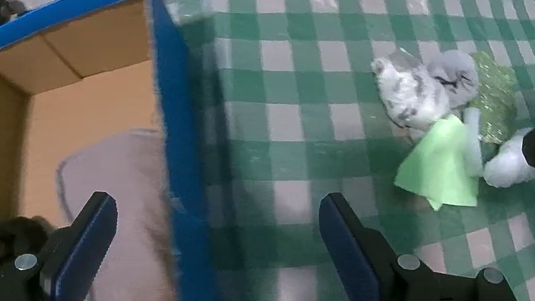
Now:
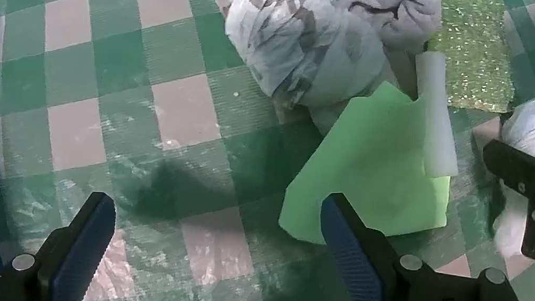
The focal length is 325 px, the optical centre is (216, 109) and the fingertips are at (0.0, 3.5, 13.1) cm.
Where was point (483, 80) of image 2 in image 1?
[499, 127]
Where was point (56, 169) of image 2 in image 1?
[272, 140]
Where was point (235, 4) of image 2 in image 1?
[386, 68]
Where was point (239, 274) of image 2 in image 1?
[370, 214]
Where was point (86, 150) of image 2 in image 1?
[291, 132]
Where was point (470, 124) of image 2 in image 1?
[490, 151]
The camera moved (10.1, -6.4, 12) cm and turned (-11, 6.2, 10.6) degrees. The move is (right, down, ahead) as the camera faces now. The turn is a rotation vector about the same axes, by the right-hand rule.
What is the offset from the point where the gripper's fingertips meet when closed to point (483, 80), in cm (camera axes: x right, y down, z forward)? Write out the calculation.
Match in image 1: (499, 127)
Lens distortion: too large to triangulate
Depth ≈ 15.1 cm
Right of the camera ≈ 16.7 cm
Down from the camera ≈ -1.8 cm
From the fingertips = (right, down, depth) - fingertips = (16.7, -1.8, 15.1) - (0.0, 3.5, 13.1) = (16.7, -5.3, 2.0) cm
Between the fingers? no
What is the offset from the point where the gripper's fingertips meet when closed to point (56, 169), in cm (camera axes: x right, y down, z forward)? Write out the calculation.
Match in image 1: (272, 140)
Lens distortion: too large to triangulate
Depth ≈ 15.5 cm
Right of the camera ≈ -8.4 cm
Down from the camera ≈ 3.2 cm
From the fingertips = (right, down, depth) - fingertips = (-8.4, 3.2, 15.5) - (0.0, 3.5, 13.1) = (-8.4, -0.3, 2.4) cm
Between the fingers? no
